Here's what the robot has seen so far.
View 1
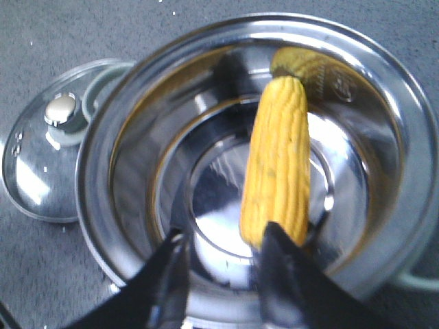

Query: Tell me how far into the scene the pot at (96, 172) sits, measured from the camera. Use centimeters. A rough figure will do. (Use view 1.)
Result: The pot at (96, 172) sits about 23 cm away.
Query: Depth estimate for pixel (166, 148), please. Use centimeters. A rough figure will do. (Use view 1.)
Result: I'd say 31 cm.
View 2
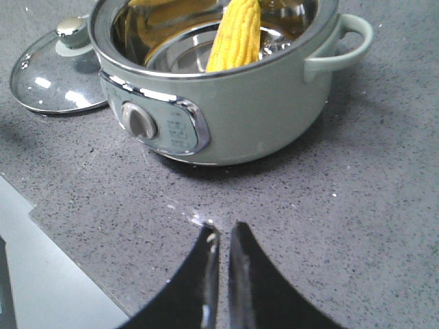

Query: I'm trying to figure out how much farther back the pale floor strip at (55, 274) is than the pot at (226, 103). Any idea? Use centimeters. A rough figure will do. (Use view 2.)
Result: 4 cm behind.
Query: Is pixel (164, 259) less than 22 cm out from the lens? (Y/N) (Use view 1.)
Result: Y
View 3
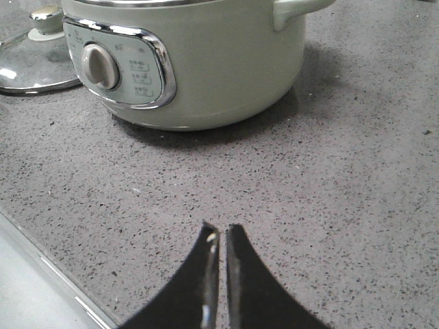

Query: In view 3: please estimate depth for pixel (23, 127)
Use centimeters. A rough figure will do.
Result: It's about 37 cm away.
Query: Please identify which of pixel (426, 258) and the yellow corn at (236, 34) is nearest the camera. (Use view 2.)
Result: I'd say pixel (426, 258).
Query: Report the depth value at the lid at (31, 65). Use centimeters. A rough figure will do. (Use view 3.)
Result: Maybe 47 cm.
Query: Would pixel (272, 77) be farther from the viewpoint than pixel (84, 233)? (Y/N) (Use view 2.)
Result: N
